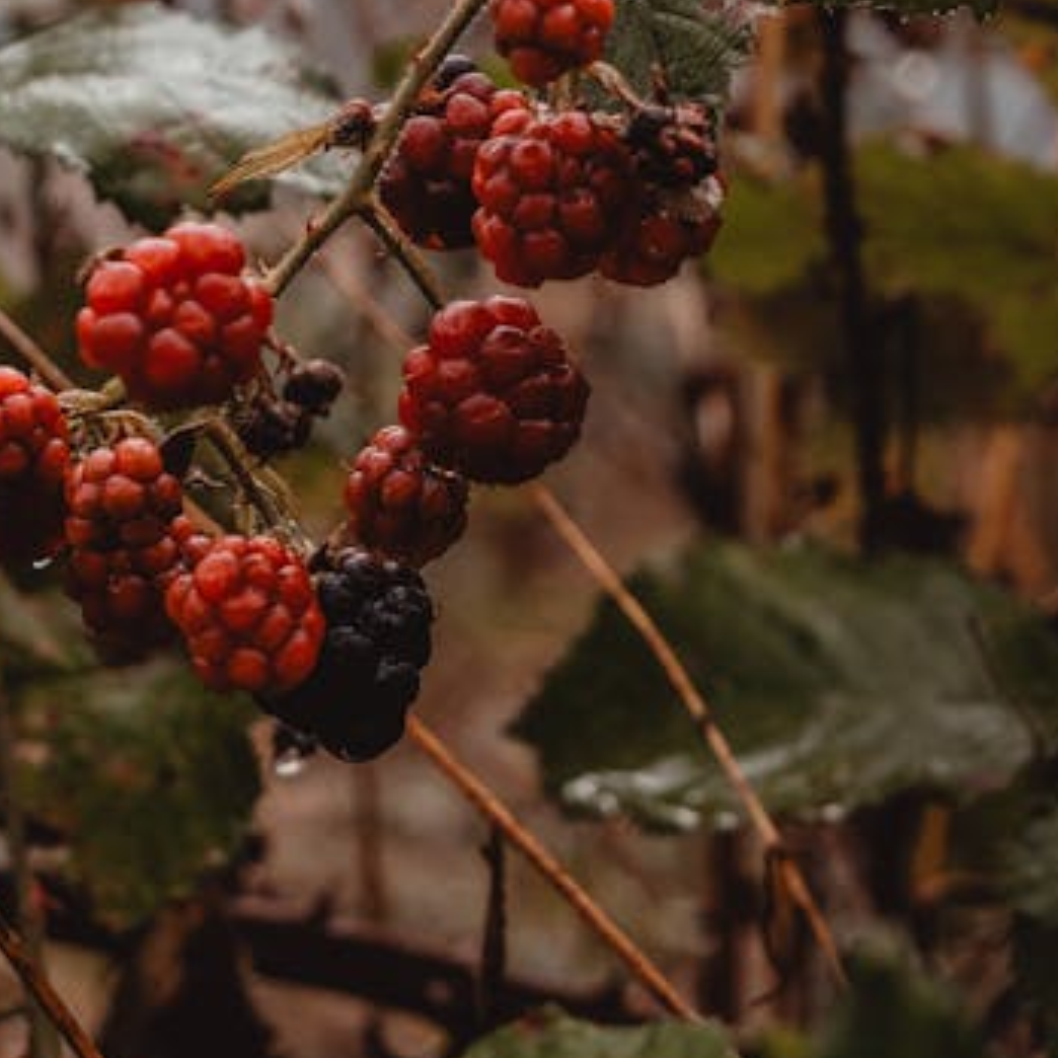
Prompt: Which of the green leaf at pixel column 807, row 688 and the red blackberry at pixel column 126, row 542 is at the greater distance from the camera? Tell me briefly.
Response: The green leaf.

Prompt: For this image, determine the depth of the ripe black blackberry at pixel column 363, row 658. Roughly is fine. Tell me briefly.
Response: Roughly 22 cm from the viewpoint.

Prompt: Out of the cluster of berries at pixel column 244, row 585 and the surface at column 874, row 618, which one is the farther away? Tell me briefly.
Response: the surface at column 874, row 618

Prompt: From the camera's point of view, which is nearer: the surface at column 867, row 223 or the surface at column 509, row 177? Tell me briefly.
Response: That would be the surface at column 509, row 177.

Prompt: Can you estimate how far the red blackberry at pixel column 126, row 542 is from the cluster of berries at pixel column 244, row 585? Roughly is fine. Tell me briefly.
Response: Best guess: 1 cm.

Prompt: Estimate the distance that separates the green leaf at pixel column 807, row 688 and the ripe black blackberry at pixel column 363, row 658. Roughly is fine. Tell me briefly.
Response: About 13 cm.

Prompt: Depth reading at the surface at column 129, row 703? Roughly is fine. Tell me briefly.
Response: That's 34 cm.

